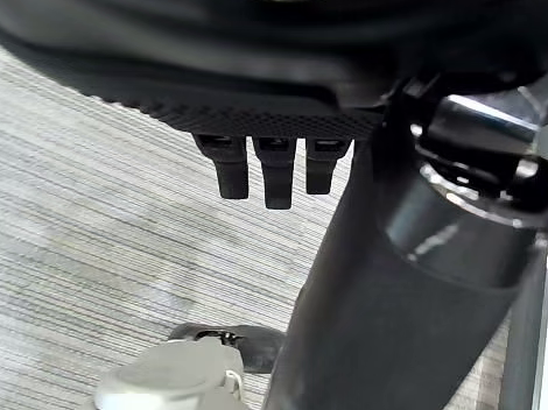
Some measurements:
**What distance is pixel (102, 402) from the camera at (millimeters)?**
258 mm

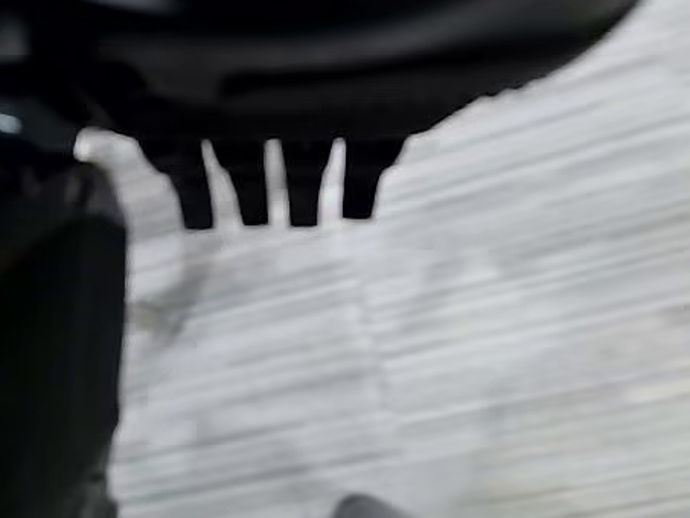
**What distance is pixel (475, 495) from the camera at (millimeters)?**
590 mm

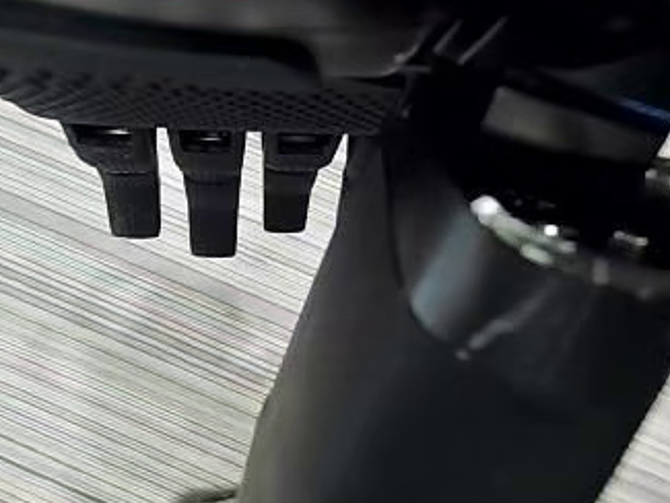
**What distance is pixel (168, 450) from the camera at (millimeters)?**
556 mm

